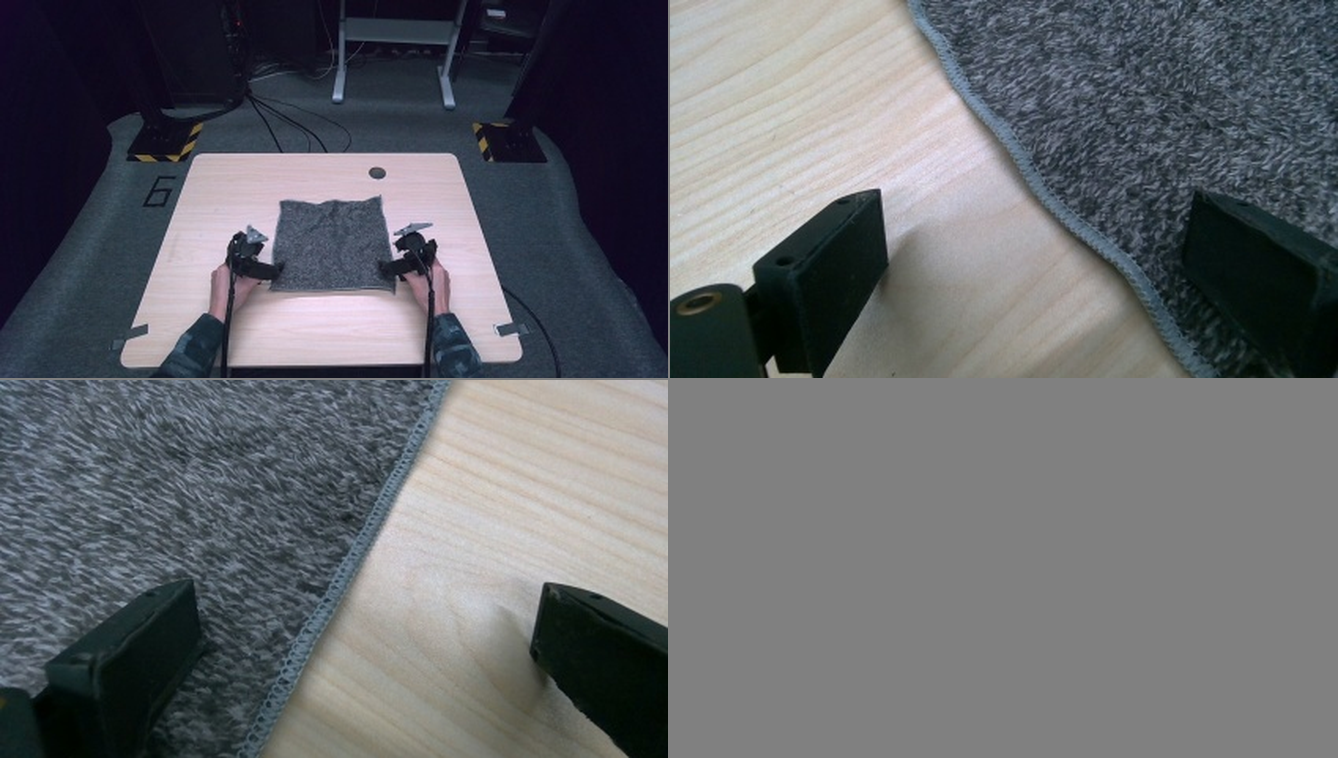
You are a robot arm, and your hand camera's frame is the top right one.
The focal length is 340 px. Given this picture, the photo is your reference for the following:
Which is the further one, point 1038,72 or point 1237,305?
point 1038,72

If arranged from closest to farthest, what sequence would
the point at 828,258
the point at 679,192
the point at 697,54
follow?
1. the point at 828,258
2. the point at 679,192
3. the point at 697,54

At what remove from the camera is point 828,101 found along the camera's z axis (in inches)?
5.02

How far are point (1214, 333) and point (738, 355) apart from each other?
0.314ft

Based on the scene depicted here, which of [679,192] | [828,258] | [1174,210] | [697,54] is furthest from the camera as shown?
[697,54]

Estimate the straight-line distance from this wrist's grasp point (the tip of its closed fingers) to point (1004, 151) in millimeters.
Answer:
23

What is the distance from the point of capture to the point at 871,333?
9.7 cm

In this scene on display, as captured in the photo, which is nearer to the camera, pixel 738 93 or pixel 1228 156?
pixel 1228 156

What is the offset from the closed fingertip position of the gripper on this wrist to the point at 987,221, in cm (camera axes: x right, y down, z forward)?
(-1.5, 0.3, -0.5)

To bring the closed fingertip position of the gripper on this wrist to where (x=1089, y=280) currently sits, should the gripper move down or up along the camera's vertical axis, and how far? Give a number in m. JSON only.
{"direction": "down", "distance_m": 0.020}

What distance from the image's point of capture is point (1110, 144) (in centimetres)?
10.3

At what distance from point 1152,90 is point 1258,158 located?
37 mm

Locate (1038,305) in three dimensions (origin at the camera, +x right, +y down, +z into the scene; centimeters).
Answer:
(1.0, 3.3, 9.8)

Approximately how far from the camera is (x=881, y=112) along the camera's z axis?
125mm

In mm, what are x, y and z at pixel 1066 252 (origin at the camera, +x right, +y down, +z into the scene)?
(19, 19, 104)

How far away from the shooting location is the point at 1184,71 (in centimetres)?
11.6

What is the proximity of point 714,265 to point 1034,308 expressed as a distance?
0.328ft

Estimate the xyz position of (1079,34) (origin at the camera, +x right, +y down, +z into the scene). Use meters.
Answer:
(0.030, -0.062, 0.135)

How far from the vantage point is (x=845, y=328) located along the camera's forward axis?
0.236 feet

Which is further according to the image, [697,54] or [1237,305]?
[697,54]

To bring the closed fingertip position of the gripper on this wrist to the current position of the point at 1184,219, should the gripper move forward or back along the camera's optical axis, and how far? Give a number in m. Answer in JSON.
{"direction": "back", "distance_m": 0.020}

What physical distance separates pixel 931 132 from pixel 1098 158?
0.190 feet

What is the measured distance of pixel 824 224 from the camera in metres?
0.072

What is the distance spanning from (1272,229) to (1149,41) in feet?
0.299

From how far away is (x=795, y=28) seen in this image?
14.2 cm

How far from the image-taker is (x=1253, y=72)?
0.116 metres

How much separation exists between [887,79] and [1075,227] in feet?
0.292
